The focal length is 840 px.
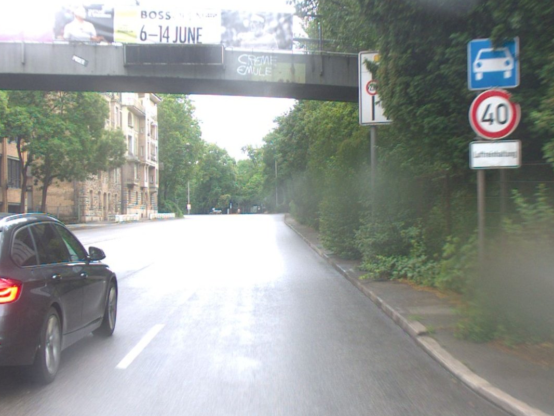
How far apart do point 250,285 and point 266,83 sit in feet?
20.7

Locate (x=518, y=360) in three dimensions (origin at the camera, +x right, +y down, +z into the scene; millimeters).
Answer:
(2452, 1464, 8462)

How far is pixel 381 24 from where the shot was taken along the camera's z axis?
12663mm

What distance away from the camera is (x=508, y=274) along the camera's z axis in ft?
35.5

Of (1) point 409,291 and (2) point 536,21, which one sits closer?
(2) point 536,21

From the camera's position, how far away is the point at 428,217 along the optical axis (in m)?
15.7

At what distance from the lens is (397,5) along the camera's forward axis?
11.5 meters

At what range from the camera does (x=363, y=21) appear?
12.6 m

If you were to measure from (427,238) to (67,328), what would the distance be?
9.25 m

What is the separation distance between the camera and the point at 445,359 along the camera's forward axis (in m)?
8.70

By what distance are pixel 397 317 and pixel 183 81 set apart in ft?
38.2

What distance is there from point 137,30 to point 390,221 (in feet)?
27.2

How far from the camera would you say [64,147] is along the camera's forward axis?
218 feet

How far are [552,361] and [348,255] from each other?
1487 centimetres

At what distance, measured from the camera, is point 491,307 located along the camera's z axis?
9484mm

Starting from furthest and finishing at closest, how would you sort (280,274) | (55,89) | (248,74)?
(55,89) → (248,74) → (280,274)

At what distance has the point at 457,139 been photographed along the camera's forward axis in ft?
37.3

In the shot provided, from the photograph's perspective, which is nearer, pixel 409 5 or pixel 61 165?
pixel 409 5

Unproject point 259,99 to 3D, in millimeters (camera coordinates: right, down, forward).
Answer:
(-492, -2991, 24302)

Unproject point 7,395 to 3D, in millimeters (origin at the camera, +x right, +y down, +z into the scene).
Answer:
(-2033, 1346, 6338)

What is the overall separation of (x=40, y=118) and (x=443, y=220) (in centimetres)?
5628

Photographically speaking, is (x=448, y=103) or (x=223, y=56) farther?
(x=223, y=56)

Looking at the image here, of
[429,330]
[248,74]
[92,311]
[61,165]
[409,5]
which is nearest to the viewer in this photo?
[92,311]
